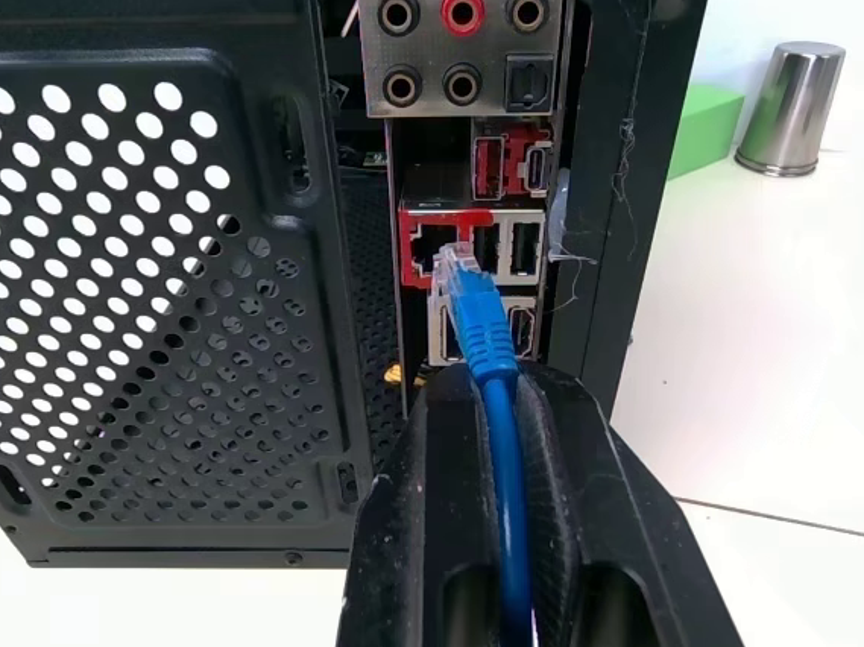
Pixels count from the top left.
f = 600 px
Across, is the brushed-metal cup bigger than 3 inches? (Y/N) N
Pick the farther one: the black computer tower or the brushed-metal cup. The brushed-metal cup
